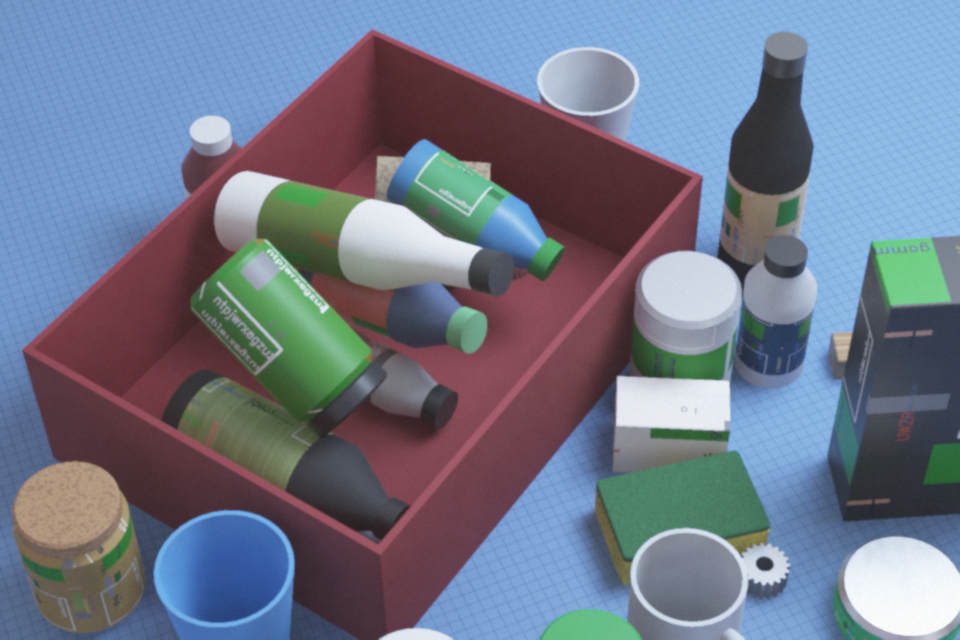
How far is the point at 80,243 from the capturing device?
1.528 meters

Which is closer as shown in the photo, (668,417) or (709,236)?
(668,417)

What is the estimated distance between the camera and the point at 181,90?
5.404ft

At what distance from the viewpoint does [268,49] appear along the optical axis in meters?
1.681

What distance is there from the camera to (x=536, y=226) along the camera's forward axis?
1.399m

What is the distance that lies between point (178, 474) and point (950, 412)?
0.511 meters

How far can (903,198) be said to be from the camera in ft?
5.090

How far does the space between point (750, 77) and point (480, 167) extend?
1.027 ft

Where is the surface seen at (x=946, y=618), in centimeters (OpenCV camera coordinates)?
(30.3, 19.4, 124.8)

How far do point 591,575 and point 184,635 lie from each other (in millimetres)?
288

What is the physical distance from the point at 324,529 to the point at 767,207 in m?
0.424

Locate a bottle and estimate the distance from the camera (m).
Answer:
[283,451], 1.290 m

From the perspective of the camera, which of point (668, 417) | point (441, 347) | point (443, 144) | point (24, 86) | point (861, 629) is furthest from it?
point (24, 86)

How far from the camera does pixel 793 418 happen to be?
1.403 meters

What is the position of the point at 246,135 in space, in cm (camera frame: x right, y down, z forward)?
(-19.6, -15.5, 160.9)

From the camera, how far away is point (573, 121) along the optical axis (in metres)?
1.440

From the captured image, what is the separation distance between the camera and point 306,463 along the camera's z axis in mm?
1282

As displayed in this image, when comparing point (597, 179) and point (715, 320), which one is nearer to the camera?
point (715, 320)
